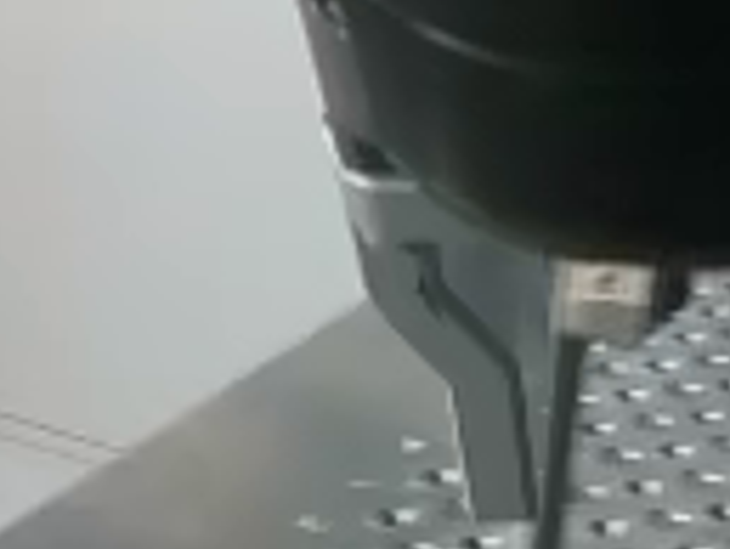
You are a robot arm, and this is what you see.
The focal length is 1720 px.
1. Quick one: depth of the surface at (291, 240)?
150.8 centimeters
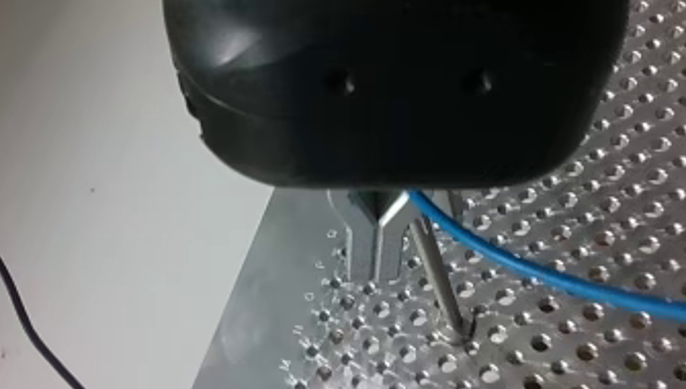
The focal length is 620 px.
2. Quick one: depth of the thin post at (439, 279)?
26.1 centimeters
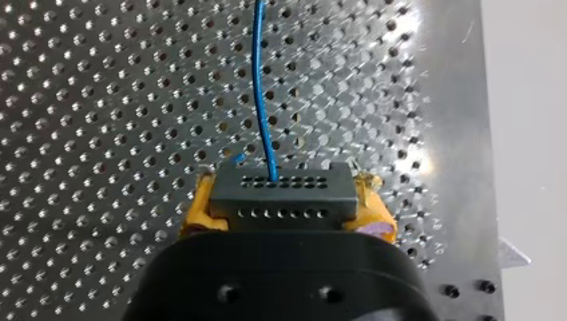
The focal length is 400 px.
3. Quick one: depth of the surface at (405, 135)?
33.3 centimeters
